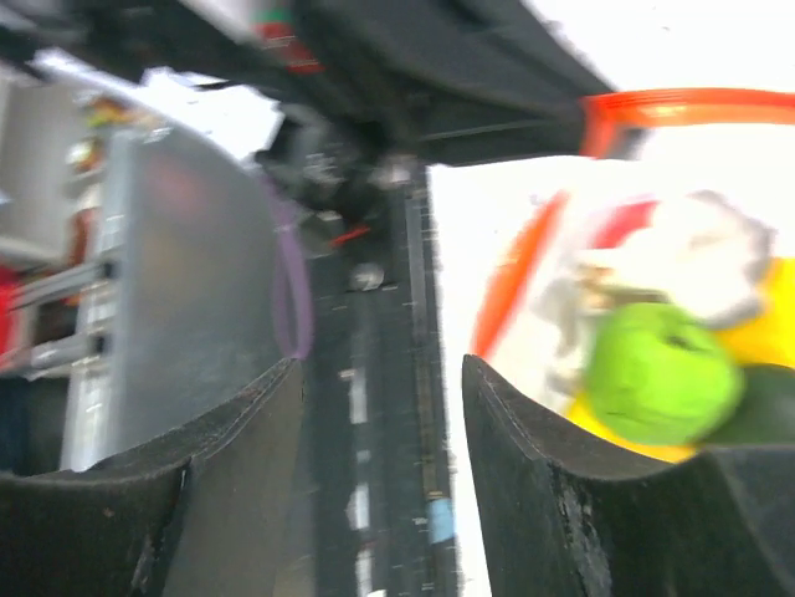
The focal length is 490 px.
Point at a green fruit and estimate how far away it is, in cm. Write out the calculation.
Position in the image: (663, 384)
Edge pixels: (615, 431), (700, 326)
Span in the image = √((700 − 615)² + (431 − 326)²) = 135 px
Real span ≈ 6.4 cm
Depth = focal length × real span ÷ span in the image = 490 × 6.4 ÷ 135 = 23.2 cm
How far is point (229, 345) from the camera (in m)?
0.586
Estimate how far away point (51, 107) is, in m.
1.625
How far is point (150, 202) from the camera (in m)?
0.730
